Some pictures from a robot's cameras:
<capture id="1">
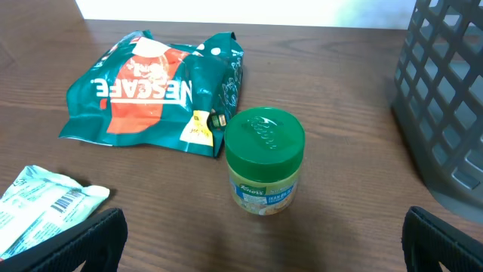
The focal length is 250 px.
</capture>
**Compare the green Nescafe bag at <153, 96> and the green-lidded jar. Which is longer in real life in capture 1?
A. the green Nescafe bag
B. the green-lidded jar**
A

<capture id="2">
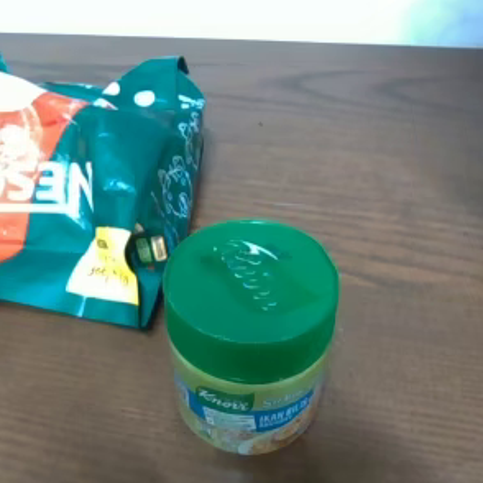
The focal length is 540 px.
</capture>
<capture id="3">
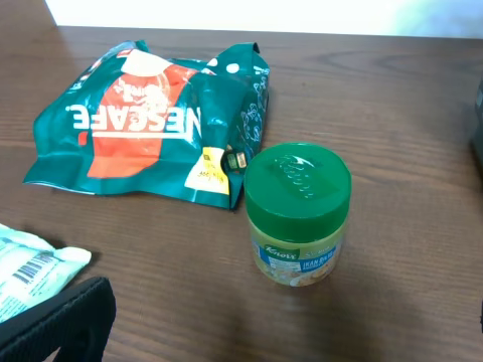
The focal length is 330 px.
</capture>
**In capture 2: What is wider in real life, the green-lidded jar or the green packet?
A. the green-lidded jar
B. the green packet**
B

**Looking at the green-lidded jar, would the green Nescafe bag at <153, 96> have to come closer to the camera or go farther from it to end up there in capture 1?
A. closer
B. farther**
A

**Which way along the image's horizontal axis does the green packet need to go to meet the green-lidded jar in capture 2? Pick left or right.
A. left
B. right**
B

